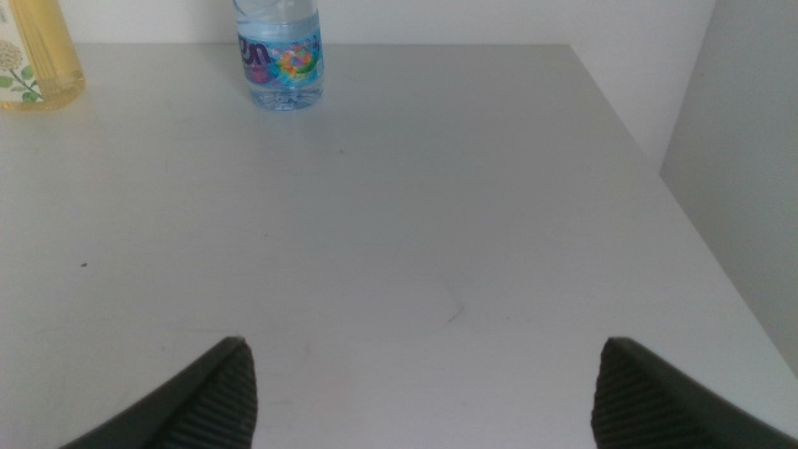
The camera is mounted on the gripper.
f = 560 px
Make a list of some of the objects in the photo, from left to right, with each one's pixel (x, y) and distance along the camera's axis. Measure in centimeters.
- yellow liquid bottle: [40, 69], 45.1 cm
- clear plastic water bottle: [279, 40], 44.0 cm

